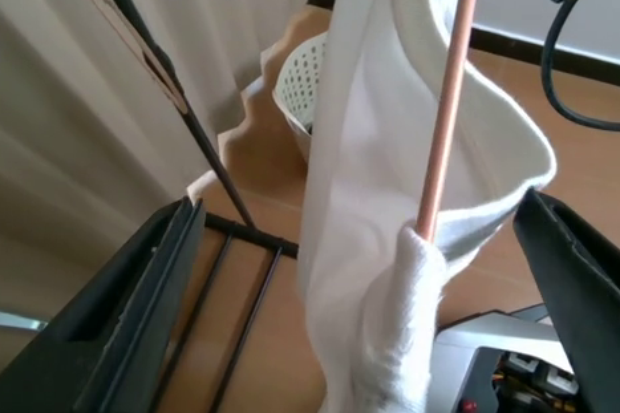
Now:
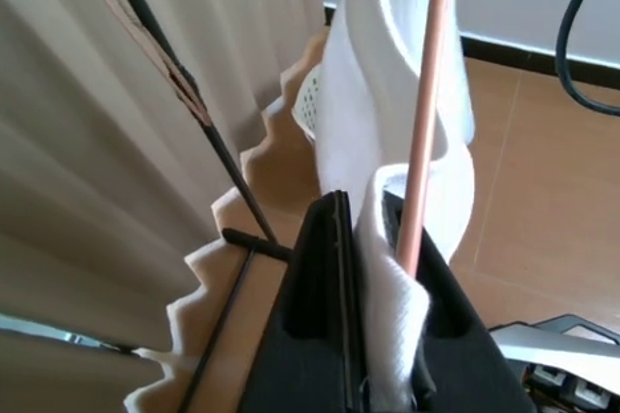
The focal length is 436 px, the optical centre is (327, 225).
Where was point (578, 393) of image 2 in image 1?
[549, 380]
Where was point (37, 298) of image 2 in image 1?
[1, 286]
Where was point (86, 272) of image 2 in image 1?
[55, 258]
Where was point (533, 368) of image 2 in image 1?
[507, 355]
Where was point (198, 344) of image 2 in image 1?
[175, 330]
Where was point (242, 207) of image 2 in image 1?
[219, 191]
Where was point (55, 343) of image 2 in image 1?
[18, 332]
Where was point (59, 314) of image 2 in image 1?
[25, 302]
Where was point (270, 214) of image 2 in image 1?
[248, 198]
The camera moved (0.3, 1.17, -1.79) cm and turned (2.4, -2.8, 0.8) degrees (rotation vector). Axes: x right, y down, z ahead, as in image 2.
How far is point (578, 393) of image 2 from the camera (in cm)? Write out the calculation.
Match in image 1: (549, 380)
Lens distortion: small
Corrected for the turn = (549, 380) rotated by (-2.4, 2.8, -0.8) degrees = (583, 402)
Disparity in y = 402 - 393 = 9 px, too small to triangulate
Depth: about 100.8 cm
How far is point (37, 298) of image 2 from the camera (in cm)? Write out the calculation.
Match in image 1: (1, 286)
Lens distortion: small
Corrected for the turn = (1, 286) rotated by (-2.4, 2.8, -0.8) degrees = (32, 307)
Disparity in y = 307 - 298 = 9 px, too small to triangulate
Depth: about 76.0 cm
